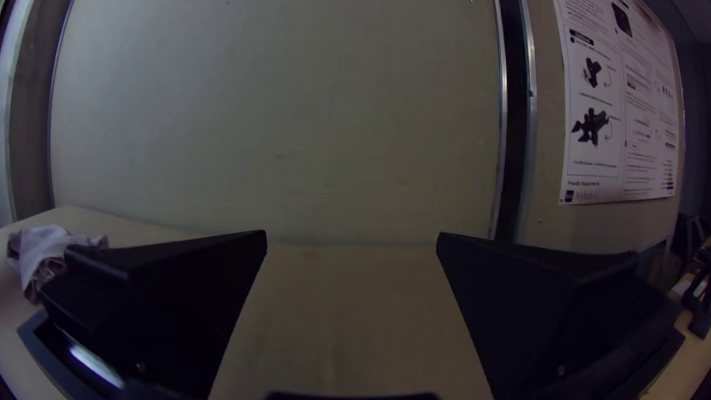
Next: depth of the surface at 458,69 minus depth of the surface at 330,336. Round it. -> 23 centimetres
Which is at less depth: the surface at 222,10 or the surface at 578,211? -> The surface at 222,10
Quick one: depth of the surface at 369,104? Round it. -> 54 centimetres
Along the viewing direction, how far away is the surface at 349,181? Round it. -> 57 centimetres
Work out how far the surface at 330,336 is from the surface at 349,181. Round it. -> 34 centimetres
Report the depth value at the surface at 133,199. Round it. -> 56 centimetres
